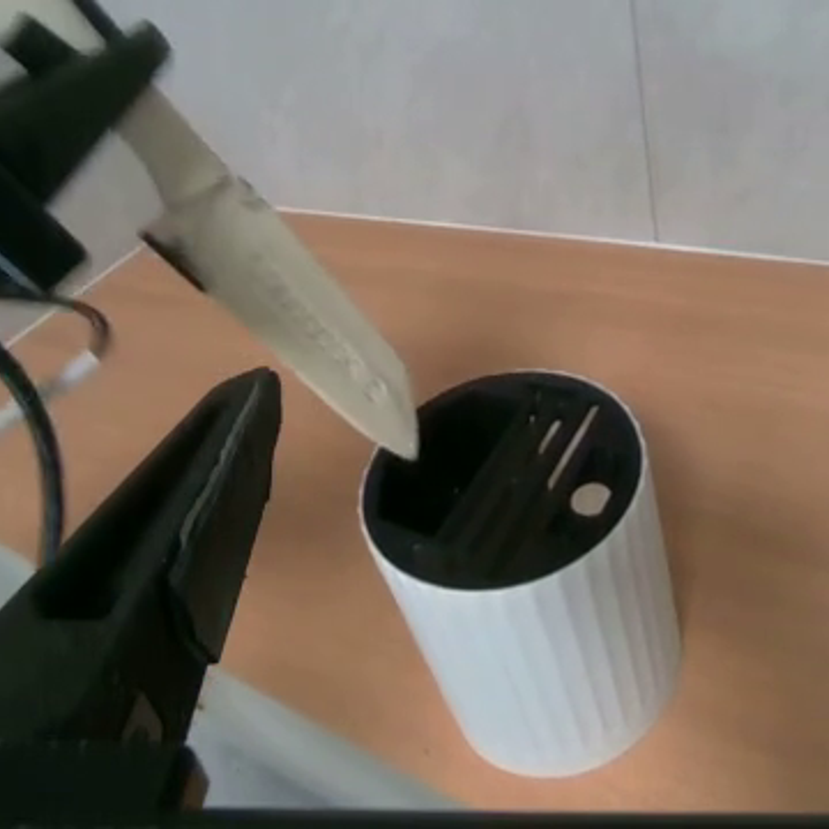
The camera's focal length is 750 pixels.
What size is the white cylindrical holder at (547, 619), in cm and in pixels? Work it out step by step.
Physical span ≈ 23.4 cm
Edges: (469, 382), (596, 764)
Span in the image = √((596 - 469)² + (764 - 382)²) = 403 px
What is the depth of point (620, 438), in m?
0.386
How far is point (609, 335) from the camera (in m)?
0.793
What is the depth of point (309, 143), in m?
1.043
